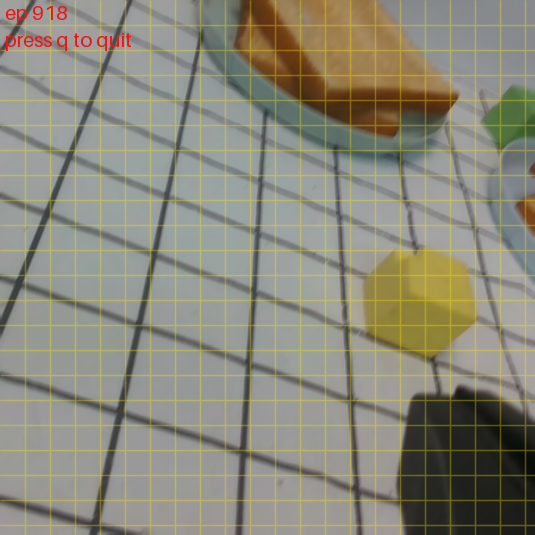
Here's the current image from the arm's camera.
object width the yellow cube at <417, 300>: 0.048 m
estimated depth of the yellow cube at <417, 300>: 0.289 m
